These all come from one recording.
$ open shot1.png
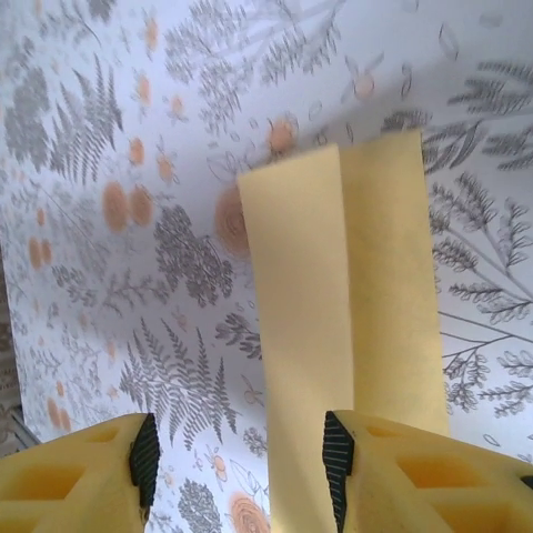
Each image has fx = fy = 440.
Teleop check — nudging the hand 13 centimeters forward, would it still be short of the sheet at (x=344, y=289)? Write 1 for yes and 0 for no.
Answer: 0
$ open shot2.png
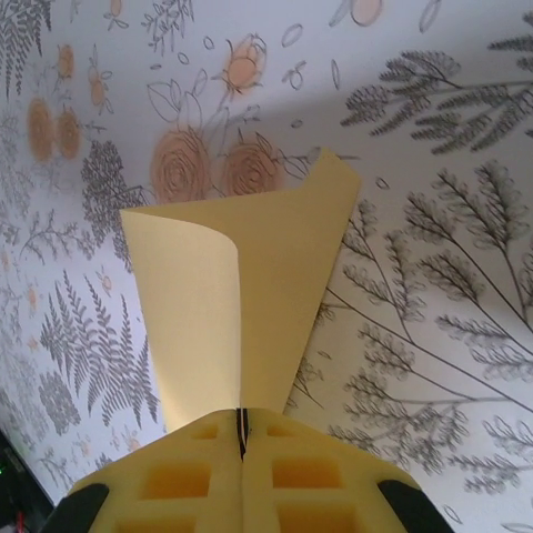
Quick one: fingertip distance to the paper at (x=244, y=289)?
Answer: 3.9 centimeters
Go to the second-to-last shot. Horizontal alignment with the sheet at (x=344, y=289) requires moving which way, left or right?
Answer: Right
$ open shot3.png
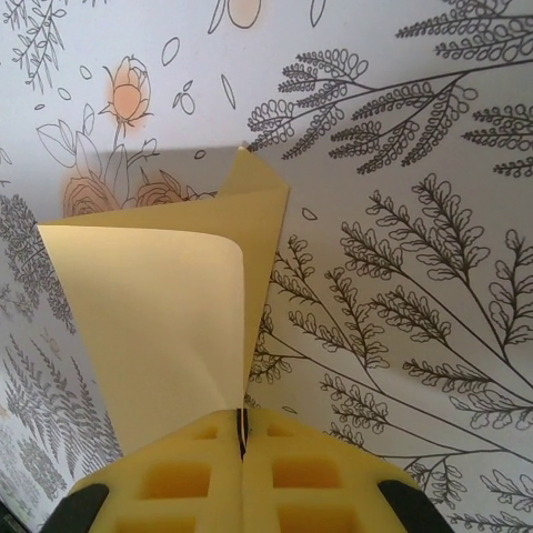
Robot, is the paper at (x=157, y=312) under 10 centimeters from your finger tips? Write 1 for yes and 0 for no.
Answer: 1
